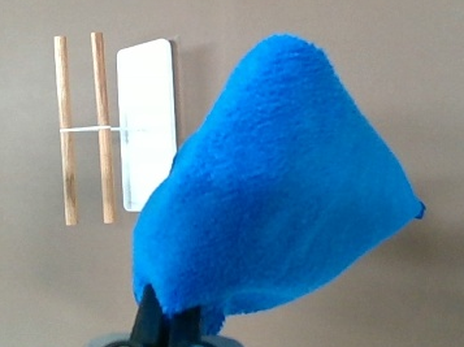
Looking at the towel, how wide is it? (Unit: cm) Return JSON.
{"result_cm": 8}
